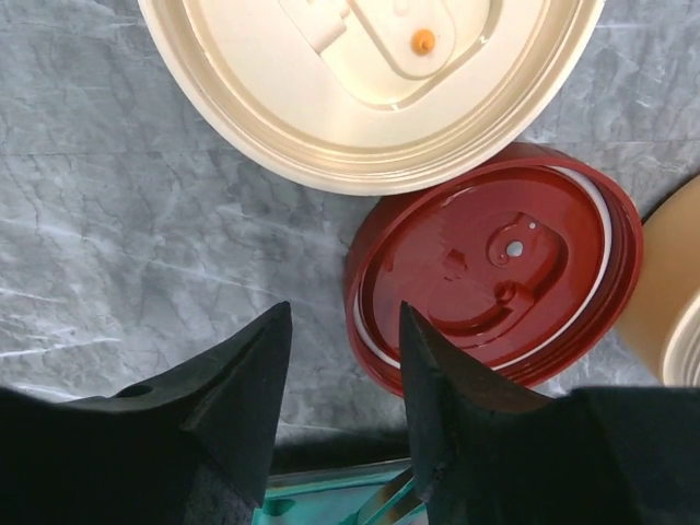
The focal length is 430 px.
Operator: What's the distance from my viewpoint to the point at [619, 321]? A rough figure will do. Tell me briefly.
Robot: Maybe 19 cm.
Operator: what depth is the point at [23, 234] at
A rough figure will do. Tell me briefly.
Robot: Looks like 14 cm.
Operator: Does the point at [525, 277] fall at a range of less than 9 cm from the camera? Return a boolean.
Robot: false
Operator: Give the depth of the point at [591, 143] relative to the camera. A rough figure will do. Tell me briefly.
Robot: About 16 cm.
Operator: how far apart the point at [242, 270] and the point at [619, 321]
A rough figure will do. Answer in a sentence.
Robot: I get 17 cm.
Operator: Where along the depth axis is the point at [547, 357], counting from the camera? A rough figure will do. Tell me briefly.
Robot: 20 cm or so.
Operator: What's the distance to the point at [242, 270] from the camera position? A rough figure will do. Answer in a sentence.
Robot: The camera is 16 cm from the point at [242, 270].
